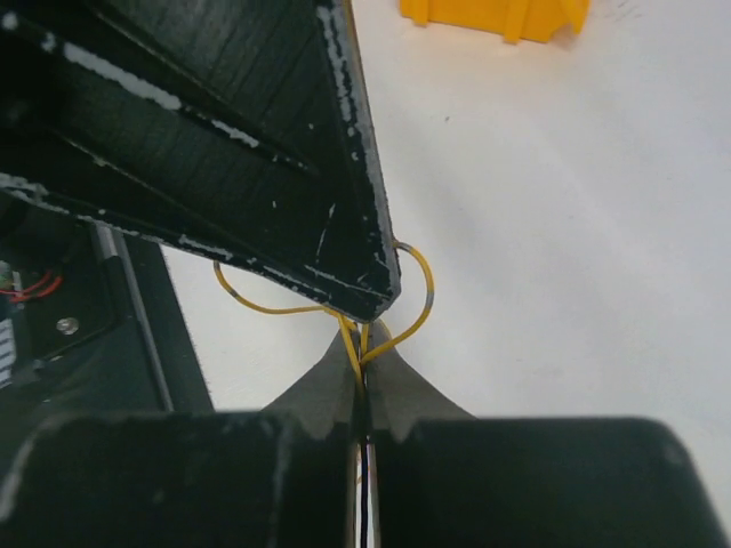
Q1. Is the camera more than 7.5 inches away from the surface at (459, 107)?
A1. yes

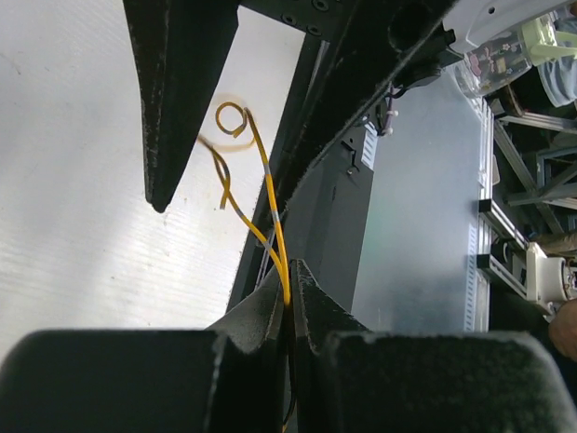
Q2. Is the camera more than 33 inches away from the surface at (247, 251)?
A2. no

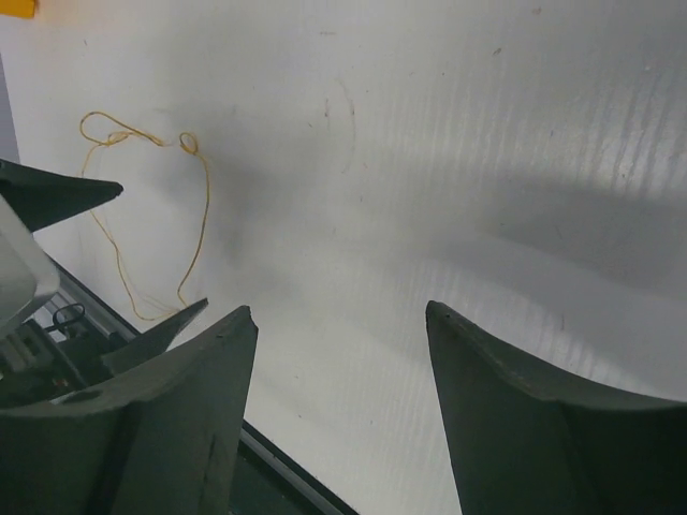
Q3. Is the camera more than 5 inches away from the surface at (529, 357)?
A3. no

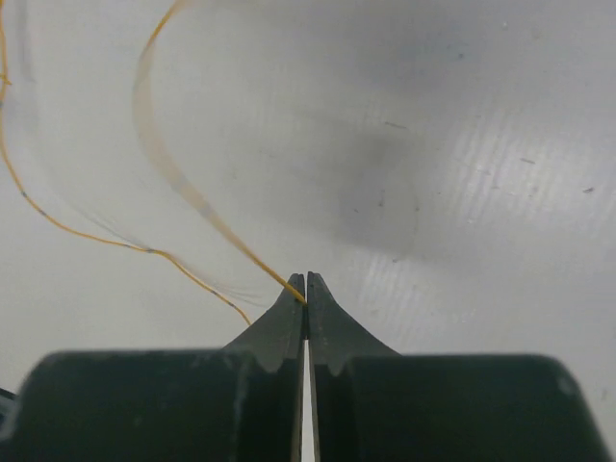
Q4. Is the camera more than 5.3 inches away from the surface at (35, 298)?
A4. yes

